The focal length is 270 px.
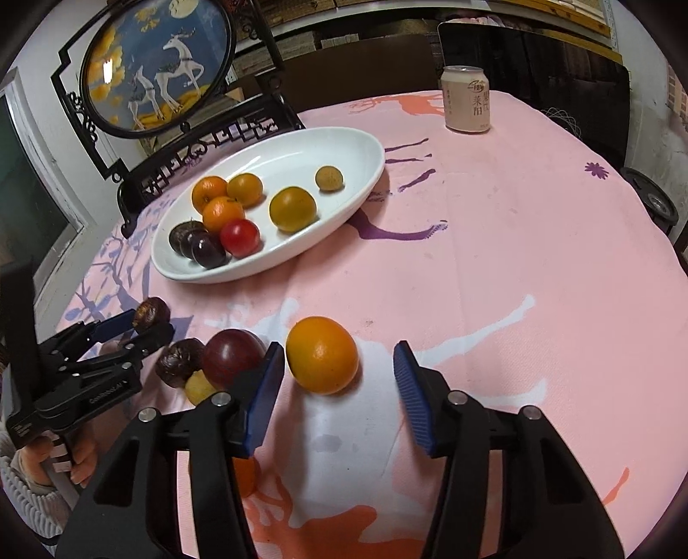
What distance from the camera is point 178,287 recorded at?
22.3 cm

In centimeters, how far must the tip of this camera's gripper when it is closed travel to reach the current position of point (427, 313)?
5.5

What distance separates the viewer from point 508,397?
10.3 centimetres

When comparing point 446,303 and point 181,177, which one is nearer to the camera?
point 446,303

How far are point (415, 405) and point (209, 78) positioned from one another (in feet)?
1.693

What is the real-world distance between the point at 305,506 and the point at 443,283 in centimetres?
14.9

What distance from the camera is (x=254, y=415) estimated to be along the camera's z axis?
2.95 inches

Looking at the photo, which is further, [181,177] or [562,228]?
[181,177]

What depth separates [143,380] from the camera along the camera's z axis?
164mm

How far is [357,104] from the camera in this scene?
0.444 meters

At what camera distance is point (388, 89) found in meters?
0.847

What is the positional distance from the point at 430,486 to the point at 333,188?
0.234 meters

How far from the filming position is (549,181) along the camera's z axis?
0.183m

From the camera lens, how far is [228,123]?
0.380 meters

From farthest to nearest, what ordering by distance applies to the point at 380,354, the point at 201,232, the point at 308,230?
the point at 201,232 → the point at 308,230 → the point at 380,354

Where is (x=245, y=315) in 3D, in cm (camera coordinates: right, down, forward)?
(-6.8, 2.5, 18.0)

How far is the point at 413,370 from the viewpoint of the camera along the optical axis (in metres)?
0.095

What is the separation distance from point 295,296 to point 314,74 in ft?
3.555

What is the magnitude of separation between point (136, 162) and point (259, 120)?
1243 millimetres

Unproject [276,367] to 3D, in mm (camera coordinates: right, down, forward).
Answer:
(-28, 38, 110)

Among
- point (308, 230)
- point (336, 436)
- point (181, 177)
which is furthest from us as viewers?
point (181, 177)

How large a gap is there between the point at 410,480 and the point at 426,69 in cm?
116.7

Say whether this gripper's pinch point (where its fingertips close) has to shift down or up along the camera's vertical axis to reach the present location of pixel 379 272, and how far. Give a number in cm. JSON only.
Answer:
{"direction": "up", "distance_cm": 4.2}

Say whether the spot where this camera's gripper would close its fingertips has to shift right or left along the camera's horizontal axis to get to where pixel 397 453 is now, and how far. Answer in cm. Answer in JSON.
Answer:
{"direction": "right", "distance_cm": 2.6}

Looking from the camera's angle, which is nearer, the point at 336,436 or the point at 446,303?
the point at 336,436

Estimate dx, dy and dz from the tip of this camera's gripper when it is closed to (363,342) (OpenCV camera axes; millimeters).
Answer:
(12, -2, 17)

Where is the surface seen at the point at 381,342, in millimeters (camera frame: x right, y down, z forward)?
(23, 34, 144)
